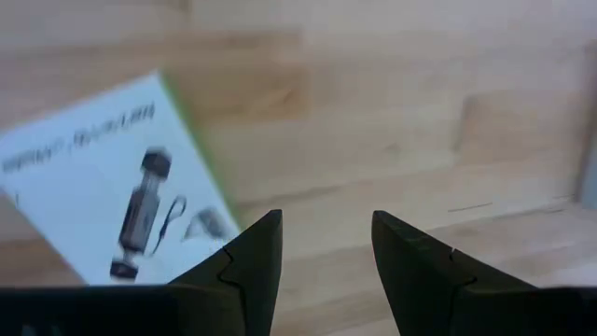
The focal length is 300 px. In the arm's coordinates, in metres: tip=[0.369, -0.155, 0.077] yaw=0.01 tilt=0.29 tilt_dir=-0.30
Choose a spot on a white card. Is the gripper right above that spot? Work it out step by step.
White card: pixel (103, 187)
Where the gripper would land: (288, 159)
Gap right in the image ~ -0.093 m
Gap up in the image ~ -0.006 m
Image right, in the arm's axes = (cos(yaw), sin(yaw)) = (cos(0.01), sin(0.01)) = (1.000, 0.010)
Image up, in the arm's axes = (-sin(yaw), cos(yaw)) = (-0.010, 1.000)
Move = gap right * image right + gap up * image up = -0.093 * (1.000, 0.010) + (-0.006) * (-0.010, 1.000) = (-0.093, -0.007) m
New position = tip + move = (0.369, -0.155) + (-0.093, -0.007) = (0.276, -0.162) m
Length of the move = sqrt((-0.093)**2 + (-0.007)**2) = 0.093 m
Lined up (within 0.02 m)? 0.093 >= 0.02, so no
